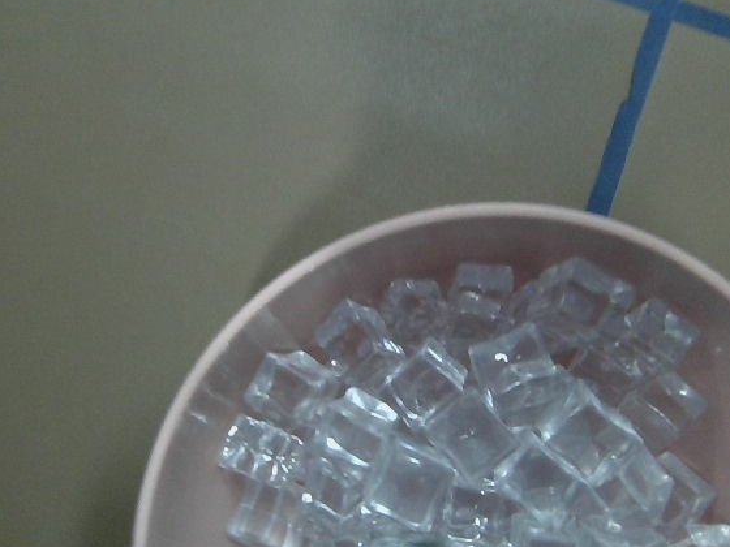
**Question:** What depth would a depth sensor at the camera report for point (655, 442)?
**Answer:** 20.9cm

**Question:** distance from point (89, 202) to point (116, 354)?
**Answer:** 6.8cm

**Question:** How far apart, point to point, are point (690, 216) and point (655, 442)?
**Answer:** 10.8cm

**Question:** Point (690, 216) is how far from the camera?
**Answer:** 26.5cm

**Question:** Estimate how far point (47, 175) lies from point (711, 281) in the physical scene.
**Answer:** 25.7cm

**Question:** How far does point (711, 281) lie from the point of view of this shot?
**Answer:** 16.6cm

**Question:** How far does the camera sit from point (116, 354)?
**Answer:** 26.0cm

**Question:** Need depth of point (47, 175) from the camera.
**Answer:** 26.2cm

